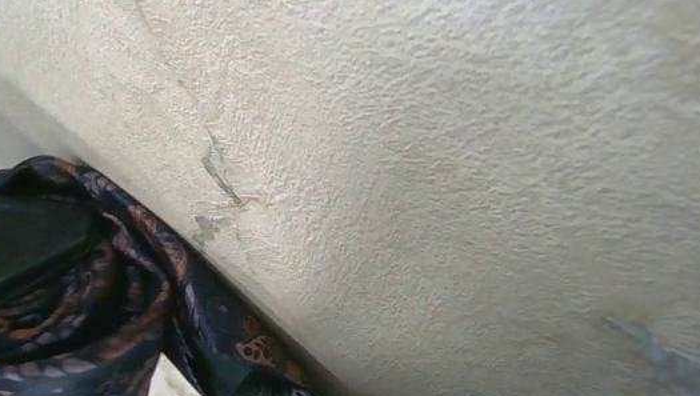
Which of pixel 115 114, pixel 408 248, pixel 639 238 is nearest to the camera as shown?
pixel 639 238

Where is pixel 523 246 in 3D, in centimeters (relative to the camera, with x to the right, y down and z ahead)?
(2.2, 0.6, 7.6)

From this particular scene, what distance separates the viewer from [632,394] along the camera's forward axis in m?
0.079

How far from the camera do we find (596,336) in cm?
7.7

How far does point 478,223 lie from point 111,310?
0.347ft

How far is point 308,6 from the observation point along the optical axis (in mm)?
74

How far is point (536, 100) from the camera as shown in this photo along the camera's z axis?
2.50 inches

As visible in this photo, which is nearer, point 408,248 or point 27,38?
point 408,248

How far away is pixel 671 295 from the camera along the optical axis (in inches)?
2.65

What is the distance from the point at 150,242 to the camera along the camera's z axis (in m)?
0.141

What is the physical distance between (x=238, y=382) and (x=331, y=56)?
0.292ft

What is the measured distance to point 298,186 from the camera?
0.320 ft

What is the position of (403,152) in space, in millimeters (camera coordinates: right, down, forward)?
(7, -6, 79)

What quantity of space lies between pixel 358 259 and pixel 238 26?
0.042 m

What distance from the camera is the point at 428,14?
6.5 centimetres

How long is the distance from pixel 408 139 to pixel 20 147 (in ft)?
0.496

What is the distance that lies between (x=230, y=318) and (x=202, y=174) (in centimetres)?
3.8

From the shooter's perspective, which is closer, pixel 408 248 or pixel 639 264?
pixel 639 264

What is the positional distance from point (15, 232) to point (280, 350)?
0.076m

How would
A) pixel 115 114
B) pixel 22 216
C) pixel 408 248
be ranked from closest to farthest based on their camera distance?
pixel 408 248, pixel 115 114, pixel 22 216

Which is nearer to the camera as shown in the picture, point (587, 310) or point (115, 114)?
point (587, 310)

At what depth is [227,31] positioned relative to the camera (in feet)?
0.283

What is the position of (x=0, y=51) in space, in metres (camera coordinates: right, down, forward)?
(-0.090, -0.038, 0.142)
